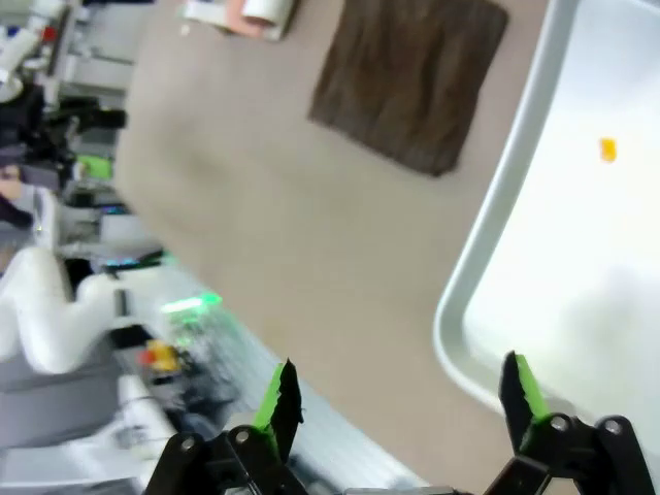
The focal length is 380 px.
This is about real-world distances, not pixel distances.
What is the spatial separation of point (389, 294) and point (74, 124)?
0.37 meters

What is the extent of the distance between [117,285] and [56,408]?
115.23 inches

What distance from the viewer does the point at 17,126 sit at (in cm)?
25.4

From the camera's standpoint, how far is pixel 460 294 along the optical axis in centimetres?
26.9

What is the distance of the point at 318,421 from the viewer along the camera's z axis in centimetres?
60.0

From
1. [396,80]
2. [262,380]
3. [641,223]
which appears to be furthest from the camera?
[262,380]

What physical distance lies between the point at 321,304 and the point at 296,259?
5.5 cm

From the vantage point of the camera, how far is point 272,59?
0.39m

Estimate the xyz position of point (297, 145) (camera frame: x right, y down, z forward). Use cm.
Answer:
(-2.8, -11.7, 37.9)

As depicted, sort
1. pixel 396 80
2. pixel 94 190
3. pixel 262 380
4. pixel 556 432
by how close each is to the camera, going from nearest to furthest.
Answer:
pixel 556 432
pixel 396 80
pixel 262 380
pixel 94 190

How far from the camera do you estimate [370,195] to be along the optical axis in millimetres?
329

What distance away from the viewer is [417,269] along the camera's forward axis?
30.6 centimetres

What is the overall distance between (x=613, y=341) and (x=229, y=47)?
0.53 meters

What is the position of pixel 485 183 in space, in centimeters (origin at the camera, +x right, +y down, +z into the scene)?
(12.1, -5.7, 26.3)

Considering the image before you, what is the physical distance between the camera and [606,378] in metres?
0.21

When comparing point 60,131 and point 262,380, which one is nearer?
point 60,131

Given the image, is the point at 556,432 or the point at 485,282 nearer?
the point at 556,432

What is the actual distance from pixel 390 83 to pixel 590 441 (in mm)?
295

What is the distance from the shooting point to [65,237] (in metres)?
1.86

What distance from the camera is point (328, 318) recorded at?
1.227 ft

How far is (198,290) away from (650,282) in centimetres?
74.3

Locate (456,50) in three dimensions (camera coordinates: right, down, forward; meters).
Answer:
(0.104, -0.165, 0.253)

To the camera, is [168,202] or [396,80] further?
[168,202]
